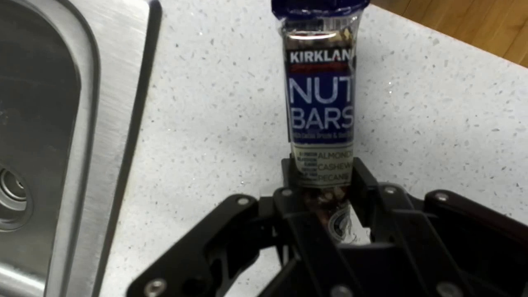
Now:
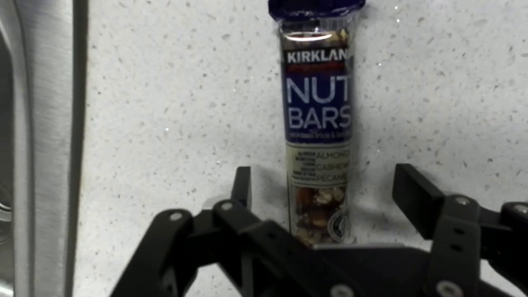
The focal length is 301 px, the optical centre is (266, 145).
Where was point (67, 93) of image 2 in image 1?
[126, 119]
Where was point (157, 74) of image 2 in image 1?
[202, 111]
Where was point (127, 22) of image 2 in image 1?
[184, 70]
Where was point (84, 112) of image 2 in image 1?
[137, 135]
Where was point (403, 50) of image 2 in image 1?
[392, 114]
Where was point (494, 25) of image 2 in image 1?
[456, 103]
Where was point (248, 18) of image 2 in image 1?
[279, 79]
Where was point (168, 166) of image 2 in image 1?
[201, 182]
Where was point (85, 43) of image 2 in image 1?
[147, 82]
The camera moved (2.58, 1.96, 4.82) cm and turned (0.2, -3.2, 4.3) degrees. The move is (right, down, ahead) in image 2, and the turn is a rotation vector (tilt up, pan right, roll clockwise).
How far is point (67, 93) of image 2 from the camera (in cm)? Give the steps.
Same point in image 1: (126, 119)
Lens distortion: small
With the camera's turn undone = (126, 119) rotated by (-0.2, 3.2, -4.3) degrees = (145, 130)
Disparity in x = 145 − 67 = 78 px
Pixels from centre = 145 − 266 = -121 px
Depth = (focal length × move right − pixels from centre × move ahead) ÷ disparity = (301 × 2.58 − (-121) × 4.82) ÷ 78 = (776.58 − (-583.22)) ÷ 78 = 1359.8 ÷ 78 = 17.4 cm
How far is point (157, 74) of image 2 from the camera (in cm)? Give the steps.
Same point in image 1: (202, 111)
Lens distortion: small
With the camera's turn undone = (202, 111) rotated by (-0.2, 3.2, -4.3) degrees = (217, 117)
Disparity in x = 217 − 157 = 60 px
Pixels from centre = 217 − 266 = -49 px
Depth = (focal length × move right − pixels from centre × move ahead) ÷ disparity = (301 × 2.58 − (-49) × 4.82) ÷ 60 = (776.58 − (-236.18)) ÷ 60 = 1012.76 ÷ 60 = 16.9 cm
